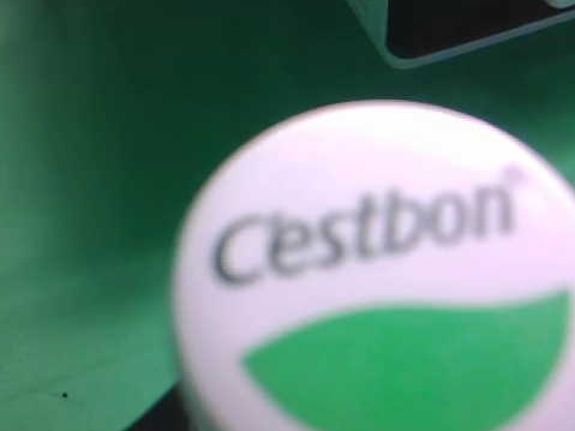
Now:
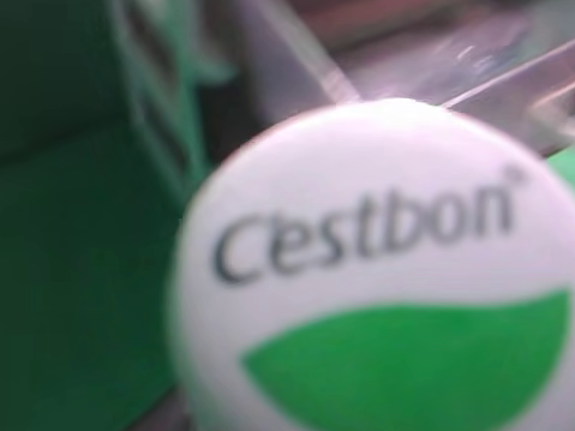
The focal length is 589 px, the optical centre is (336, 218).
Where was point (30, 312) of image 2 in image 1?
[207, 93]
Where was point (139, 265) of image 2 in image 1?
[308, 62]
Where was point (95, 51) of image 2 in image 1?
out of view
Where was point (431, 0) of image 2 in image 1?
out of view
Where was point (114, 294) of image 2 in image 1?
[284, 87]
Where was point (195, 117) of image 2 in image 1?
out of view
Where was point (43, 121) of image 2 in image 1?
out of view
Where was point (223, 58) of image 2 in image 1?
out of view
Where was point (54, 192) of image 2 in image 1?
out of view
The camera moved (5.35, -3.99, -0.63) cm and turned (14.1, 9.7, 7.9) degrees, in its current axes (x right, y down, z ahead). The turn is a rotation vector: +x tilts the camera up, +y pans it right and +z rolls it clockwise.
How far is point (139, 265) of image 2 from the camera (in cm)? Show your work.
Match in image 1: (308, 62)
Lens distortion: small
With the camera's turn undone = (308, 62) rotated by (-14.1, -9.7, -7.9) degrees = (197, 221)
Disparity in x = 197 - 139 = 58 px
Pixels from centre = 197 - 336 = -139 px
Depth = (focal length * move right - pixels from centre * move ahead) / disparity = (589 * 5.35 - (-139) * (-0.63)) / 58 = (3151.15 - 87.57) / 58 = 3063.58 / 58 = 52.8 cm
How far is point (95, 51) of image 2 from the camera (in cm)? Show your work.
Match in image 1: out of view, so can't triangulate
Depth ~ 58.4 cm
